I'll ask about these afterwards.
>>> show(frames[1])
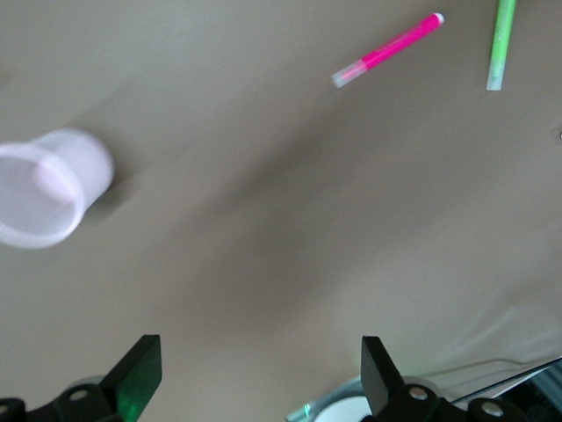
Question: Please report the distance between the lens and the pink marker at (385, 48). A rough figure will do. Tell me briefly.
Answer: Around 371 millimetres.

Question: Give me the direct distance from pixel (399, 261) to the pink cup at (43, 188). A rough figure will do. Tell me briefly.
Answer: About 460 millimetres.

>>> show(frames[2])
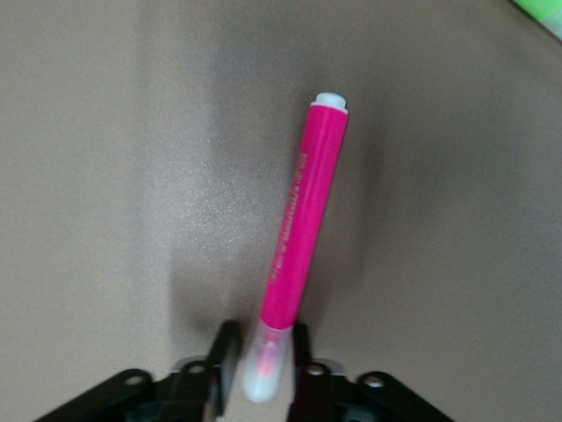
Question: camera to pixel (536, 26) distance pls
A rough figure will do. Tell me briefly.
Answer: I'd estimate 130 millimetres.

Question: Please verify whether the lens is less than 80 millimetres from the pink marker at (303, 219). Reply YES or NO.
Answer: NO.

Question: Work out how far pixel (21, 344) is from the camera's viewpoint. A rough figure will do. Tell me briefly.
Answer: Maybe 157 millimetres.

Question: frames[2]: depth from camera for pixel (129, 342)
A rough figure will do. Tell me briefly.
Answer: Looks like 155 millimetres.

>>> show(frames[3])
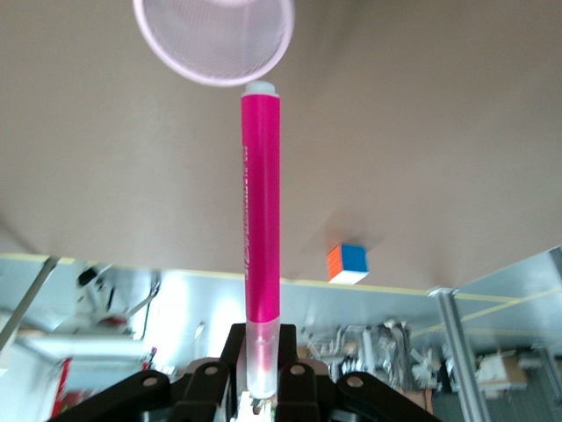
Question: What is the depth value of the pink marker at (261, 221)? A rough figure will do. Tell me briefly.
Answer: 125 millimetres.

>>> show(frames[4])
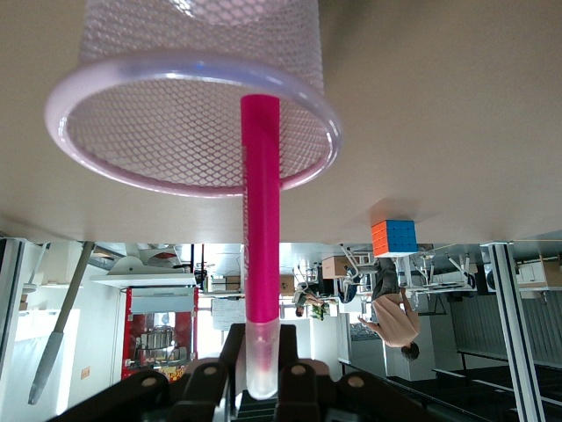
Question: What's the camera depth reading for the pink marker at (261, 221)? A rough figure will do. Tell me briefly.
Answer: Looks like 116 millimetres.

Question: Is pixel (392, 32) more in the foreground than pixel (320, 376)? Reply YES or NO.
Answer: NO.

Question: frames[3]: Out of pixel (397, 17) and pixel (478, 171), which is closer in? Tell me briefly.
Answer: The closer one is pixel (397, 17).

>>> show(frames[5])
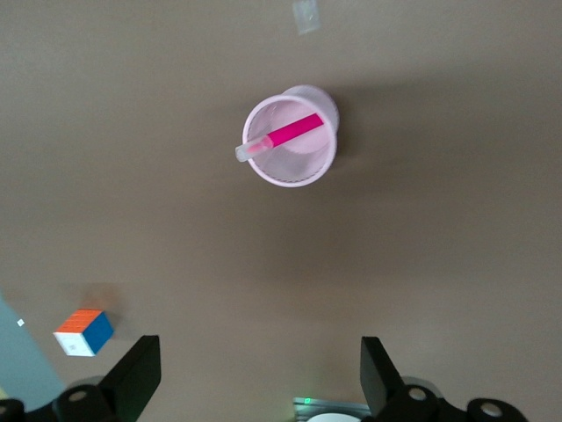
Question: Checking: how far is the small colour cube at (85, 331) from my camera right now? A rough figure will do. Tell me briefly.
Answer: About 612 millimetres from the camera.

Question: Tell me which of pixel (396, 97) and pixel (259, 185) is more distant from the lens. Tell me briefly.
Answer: The farther one is pixel (259, 185).

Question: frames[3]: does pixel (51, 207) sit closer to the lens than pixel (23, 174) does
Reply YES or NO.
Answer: NO.

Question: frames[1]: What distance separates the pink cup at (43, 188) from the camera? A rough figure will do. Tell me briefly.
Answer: Roughly 370 millimetres from the viewpoint.

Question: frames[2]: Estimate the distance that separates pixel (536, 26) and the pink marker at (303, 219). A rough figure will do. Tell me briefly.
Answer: My estimate is 116 millimetres.

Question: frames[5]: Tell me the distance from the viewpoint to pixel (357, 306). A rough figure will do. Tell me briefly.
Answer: I'd say 521 millimetres.

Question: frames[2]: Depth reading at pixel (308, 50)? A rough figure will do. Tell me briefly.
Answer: Roughly 134 millimetres from the viewpoint.

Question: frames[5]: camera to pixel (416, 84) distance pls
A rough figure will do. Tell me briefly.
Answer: About 359 millimetres.

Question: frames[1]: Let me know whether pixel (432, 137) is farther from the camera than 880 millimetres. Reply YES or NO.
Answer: NO.

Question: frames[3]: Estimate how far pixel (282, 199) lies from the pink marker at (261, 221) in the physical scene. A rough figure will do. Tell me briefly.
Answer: Approximately 411 millimetres.

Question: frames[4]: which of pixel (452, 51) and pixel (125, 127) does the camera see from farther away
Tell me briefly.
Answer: The farther one is pixel (452, 51).

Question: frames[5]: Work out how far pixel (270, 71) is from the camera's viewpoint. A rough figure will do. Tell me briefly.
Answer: 382 millimetres or so.

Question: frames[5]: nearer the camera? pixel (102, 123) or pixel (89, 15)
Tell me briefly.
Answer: Closer: pixel (89, 15)

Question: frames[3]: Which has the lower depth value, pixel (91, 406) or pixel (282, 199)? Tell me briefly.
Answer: That's pixel (91, 406).

